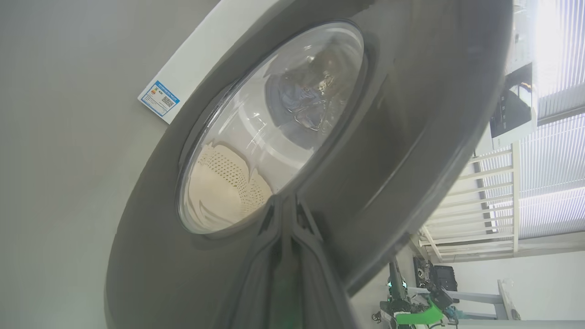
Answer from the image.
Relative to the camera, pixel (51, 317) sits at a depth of 14.9 inches.
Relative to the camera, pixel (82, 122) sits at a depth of 20.7 inches.
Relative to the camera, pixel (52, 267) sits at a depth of 15.9 inches.
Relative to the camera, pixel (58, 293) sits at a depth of 15.6 inches.
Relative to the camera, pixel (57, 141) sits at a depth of 18.8 inches.
